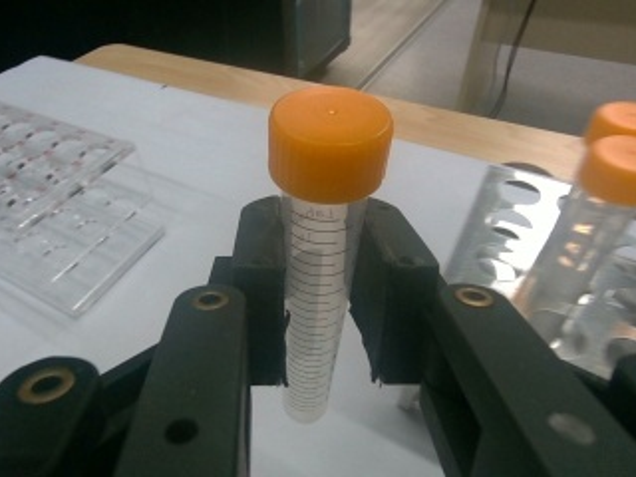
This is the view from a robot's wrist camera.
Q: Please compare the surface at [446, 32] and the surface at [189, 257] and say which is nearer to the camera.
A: The surface at [189, 257]
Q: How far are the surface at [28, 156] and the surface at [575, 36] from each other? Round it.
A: 1.43 m
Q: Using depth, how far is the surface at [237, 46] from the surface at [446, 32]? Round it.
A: 1.36 m
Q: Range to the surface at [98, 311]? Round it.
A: 0.24 m
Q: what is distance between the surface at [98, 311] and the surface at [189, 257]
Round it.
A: 0.06 m
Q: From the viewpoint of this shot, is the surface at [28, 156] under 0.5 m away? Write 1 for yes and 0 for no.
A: 1
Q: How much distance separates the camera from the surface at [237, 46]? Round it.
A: 1.41 m
